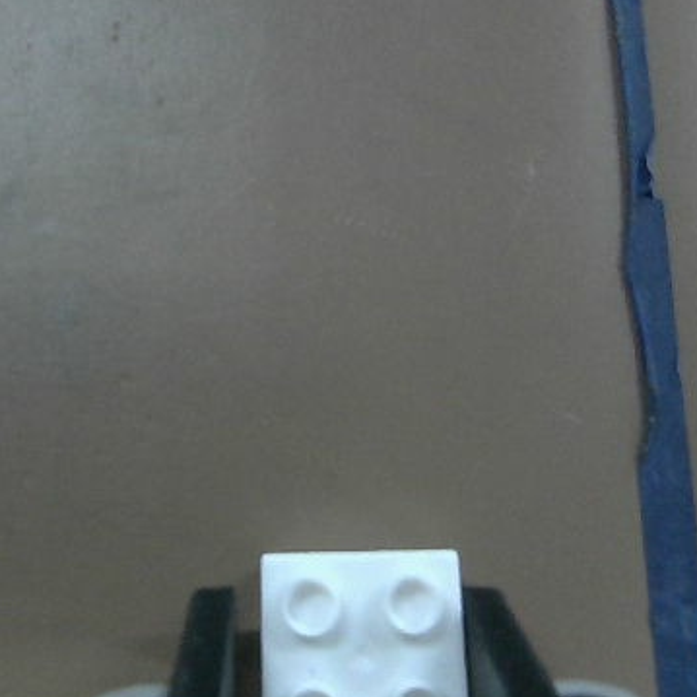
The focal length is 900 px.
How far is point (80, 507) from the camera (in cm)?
16.4
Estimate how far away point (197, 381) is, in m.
0.169
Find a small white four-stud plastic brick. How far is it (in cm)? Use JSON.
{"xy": [364, 643], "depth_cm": 14.0}
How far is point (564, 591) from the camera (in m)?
0.160
